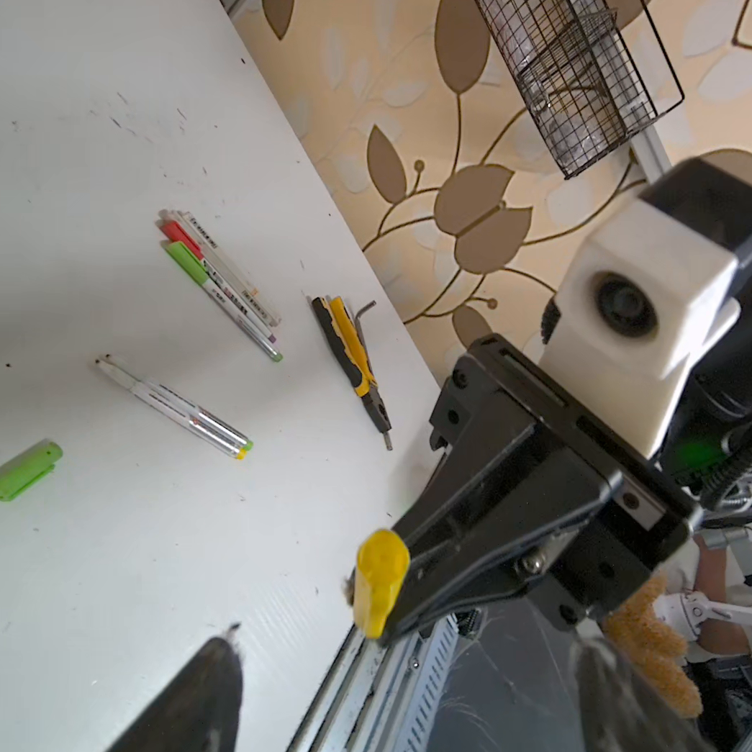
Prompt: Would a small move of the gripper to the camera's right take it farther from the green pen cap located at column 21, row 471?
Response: Yes.

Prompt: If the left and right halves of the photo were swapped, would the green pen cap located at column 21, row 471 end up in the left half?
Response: No.

